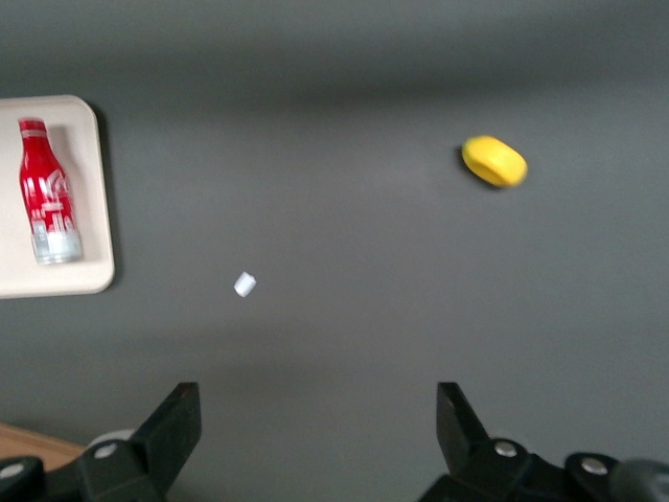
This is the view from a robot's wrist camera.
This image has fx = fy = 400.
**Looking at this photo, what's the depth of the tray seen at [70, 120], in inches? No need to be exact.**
In camera coordinates, the tray seen at [70, 120] has a depth of 22 inches.

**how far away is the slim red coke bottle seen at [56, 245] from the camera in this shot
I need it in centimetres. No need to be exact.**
The estimated depth of the slim red coke bottle seen at [56, 245] from the camera is 53 centimetres.

